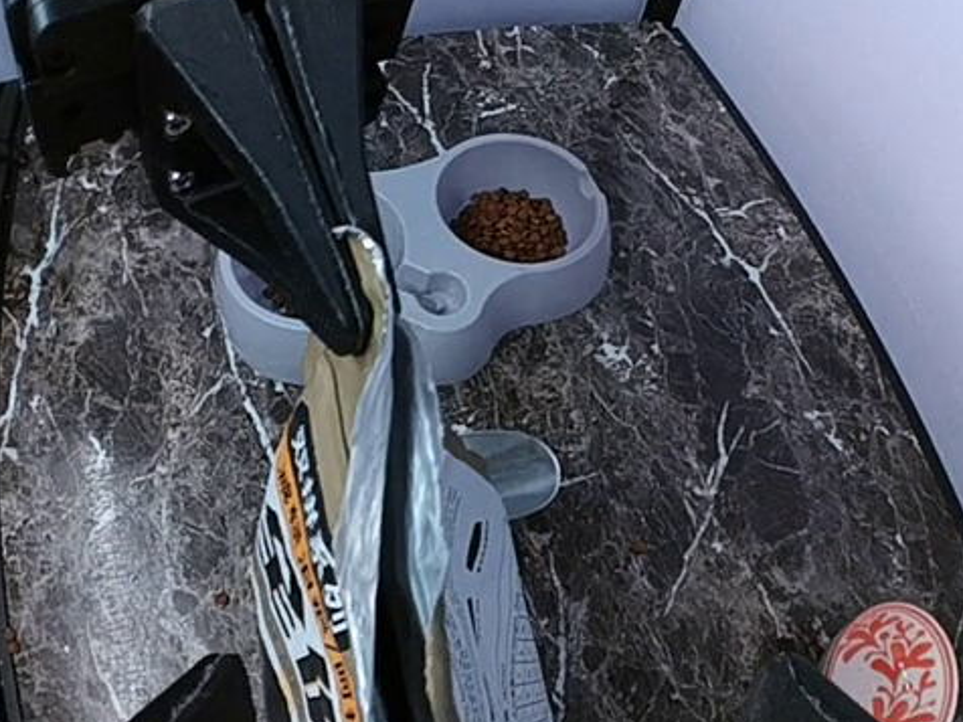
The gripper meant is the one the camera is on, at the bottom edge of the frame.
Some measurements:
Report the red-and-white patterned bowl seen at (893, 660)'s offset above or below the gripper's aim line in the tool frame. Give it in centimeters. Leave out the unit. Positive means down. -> 28.2
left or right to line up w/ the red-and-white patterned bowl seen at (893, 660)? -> right
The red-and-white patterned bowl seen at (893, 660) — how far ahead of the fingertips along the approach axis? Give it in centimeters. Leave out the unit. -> 20.5
